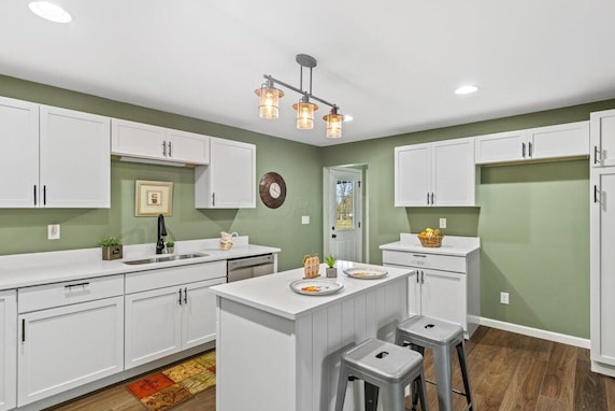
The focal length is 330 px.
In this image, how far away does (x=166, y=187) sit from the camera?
11.5 feet

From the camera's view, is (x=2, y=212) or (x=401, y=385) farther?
(x=2, y=212)

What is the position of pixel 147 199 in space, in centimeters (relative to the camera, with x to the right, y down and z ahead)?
(-165, -6, 335)

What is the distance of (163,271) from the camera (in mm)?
2829

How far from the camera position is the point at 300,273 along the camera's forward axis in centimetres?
240

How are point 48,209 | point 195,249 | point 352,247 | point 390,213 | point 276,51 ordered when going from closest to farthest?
point 276,51 → point 48,209 → point 195,249 → point 390,213 → point 352,247

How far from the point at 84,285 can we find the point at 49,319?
0.93ft

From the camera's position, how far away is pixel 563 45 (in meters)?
2.15

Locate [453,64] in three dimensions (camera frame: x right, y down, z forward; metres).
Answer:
(1.06, -1.03, 2.41)

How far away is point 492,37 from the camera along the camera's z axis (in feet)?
6.71

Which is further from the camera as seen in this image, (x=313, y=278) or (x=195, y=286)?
(x=195, y=286)

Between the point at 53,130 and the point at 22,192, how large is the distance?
517 mm

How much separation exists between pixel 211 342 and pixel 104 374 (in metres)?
0.97

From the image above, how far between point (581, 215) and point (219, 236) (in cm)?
392

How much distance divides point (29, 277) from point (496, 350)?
4.06 meters

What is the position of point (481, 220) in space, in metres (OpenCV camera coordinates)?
(2.08, 0.17, 3.96)

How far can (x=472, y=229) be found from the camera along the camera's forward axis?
4.03 metres

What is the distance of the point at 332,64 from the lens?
2382 mm

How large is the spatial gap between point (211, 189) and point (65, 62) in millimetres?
1680

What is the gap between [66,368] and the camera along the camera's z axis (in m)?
2.30

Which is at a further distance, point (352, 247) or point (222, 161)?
point (352, 247)

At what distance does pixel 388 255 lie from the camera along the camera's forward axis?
410 cm

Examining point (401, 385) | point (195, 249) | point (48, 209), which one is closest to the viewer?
point (401, 385)
